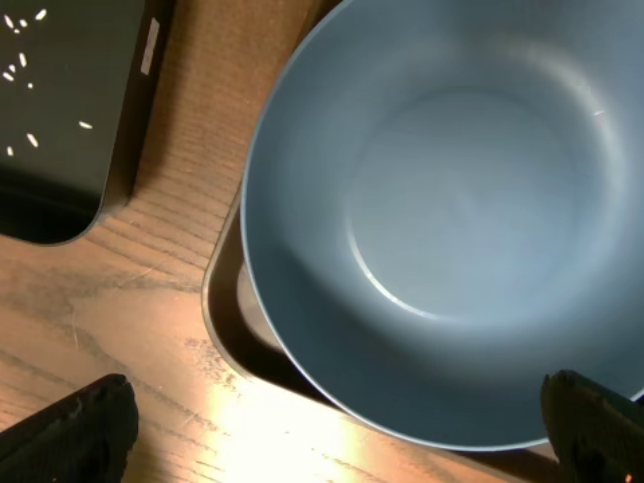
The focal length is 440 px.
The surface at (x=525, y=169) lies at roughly 21.2cm from the camera.
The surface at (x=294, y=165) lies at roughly 19.1cm from the camera.
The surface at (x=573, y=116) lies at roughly 20.5cm from the camera.
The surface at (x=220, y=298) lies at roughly 22.0cm from the camera.
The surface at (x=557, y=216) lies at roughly 21.6cm from the camera.
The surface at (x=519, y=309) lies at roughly 22.3cm from the camera.
